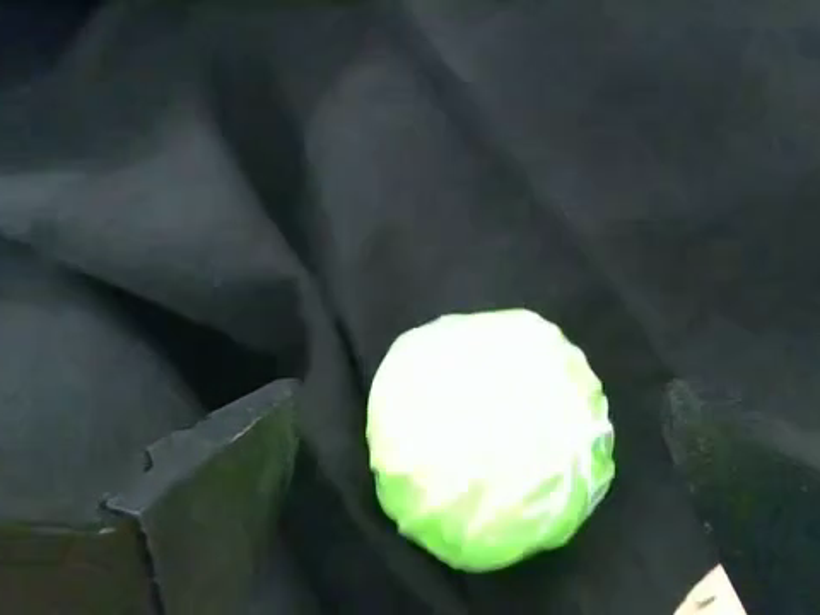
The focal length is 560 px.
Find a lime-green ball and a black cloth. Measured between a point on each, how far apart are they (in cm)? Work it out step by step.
Lime-green ball: at (489, 438), depth ≈ 9.6 cm
Black cloth: at (152, 222), depth ≈ 11.3 cm
Offset across the image ≈ 7.9 cm
Depth offset = 11.3 − 9.6 = 1.7 cm
Straight-line distance = √(offset across the image² + depth offset²) = √(7.9² + 1.7²) = 8.1 cm
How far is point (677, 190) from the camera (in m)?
0.125
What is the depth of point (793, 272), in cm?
12.5
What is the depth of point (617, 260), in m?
0.127
